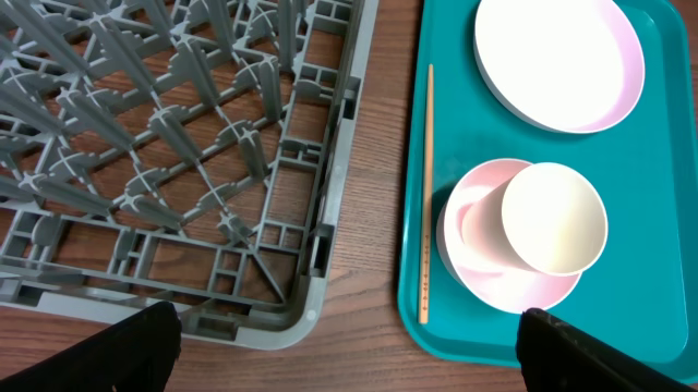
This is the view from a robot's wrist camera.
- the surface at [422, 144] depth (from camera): 322 mm.
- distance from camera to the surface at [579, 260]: 227 mm.
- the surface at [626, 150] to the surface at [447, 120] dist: 197 mm.
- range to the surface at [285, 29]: 265 mm.
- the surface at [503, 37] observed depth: 360 mm.
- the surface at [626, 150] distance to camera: 363 mm.
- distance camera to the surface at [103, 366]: 66 mm.
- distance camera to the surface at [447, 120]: 337 mm.
